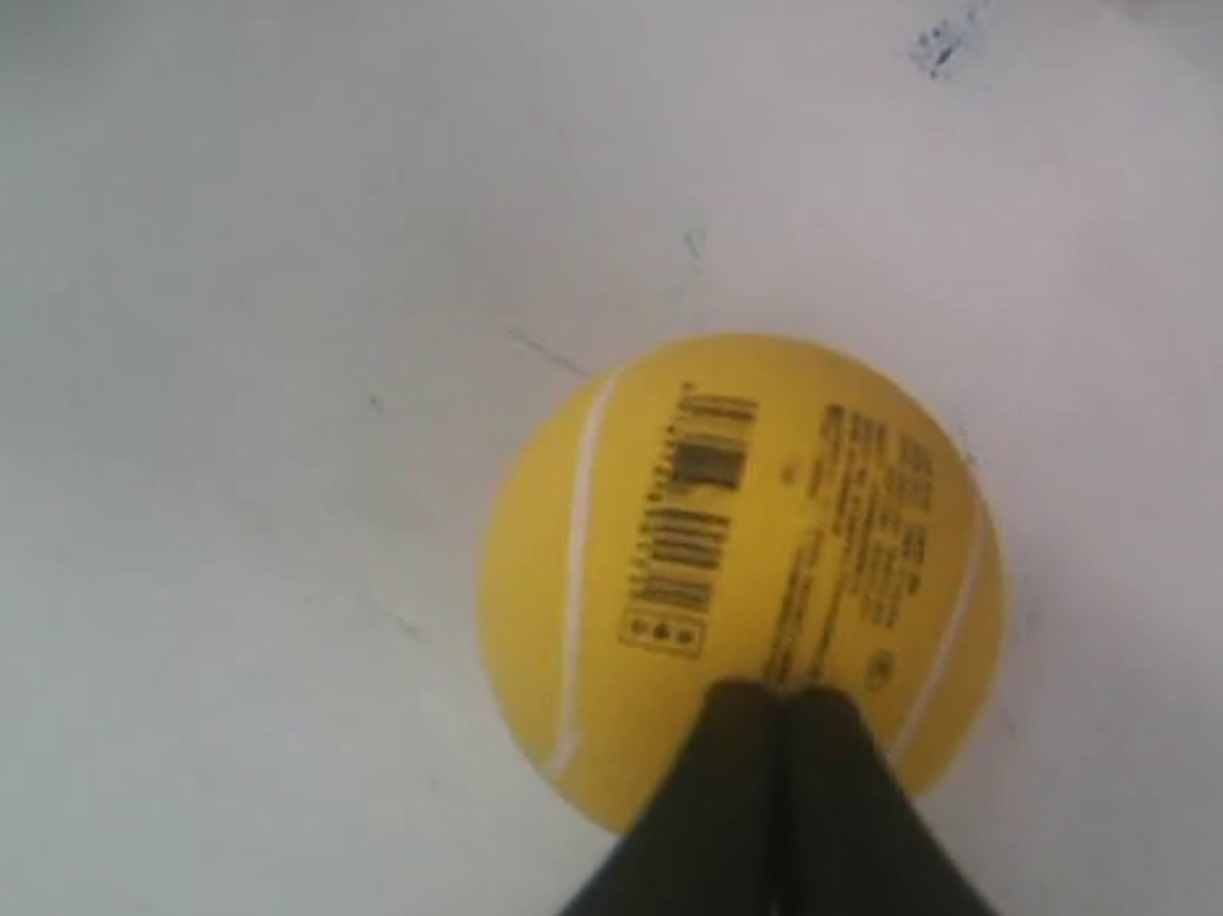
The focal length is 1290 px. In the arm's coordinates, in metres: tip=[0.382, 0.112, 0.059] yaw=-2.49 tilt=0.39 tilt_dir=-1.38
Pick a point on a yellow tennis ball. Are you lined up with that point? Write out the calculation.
Yellow tennis ball: pixel (738, 507)
Where the gripper would land: (698, 684)
Error right in the image: about -0.003 m
Error up in the image: about 0.026 m
Image right, in the arm's axes = (cos(yaw), sin(yaw)) = (cos(-2.49), sin(-2.49)) = (-0.795, -0.606)
Image up, in the arm's axes = (-sin(yaw), cos(yaw)) = (0.606, -0.795)
Move = error right * image right + error up * image up = -0.003 * (-0.795, -0.606) + 0.026 * (0.606, -0.795) = (0.018, -0.019) m
Target = tip + move = (0.382, 0.112) + (0.018, -0.019) = (0.400, 0.093) m
Length of the move = sqrt(0.018^2 + (-0.019)^2) = 0.026 m
Lined up (within 0.02 m)? 0.026 >= 0.02, so no
